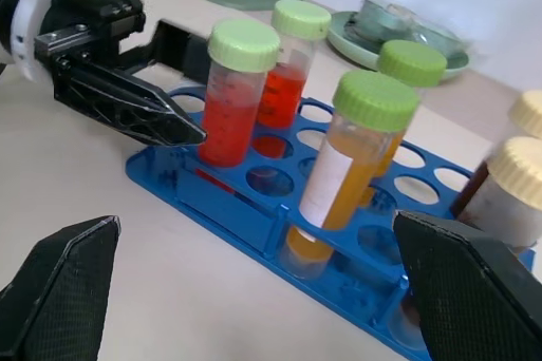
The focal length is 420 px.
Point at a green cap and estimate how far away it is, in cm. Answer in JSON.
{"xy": [369, 97], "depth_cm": 17.1}
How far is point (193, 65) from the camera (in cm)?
26.1
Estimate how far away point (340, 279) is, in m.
0.24
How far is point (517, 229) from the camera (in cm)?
16.4
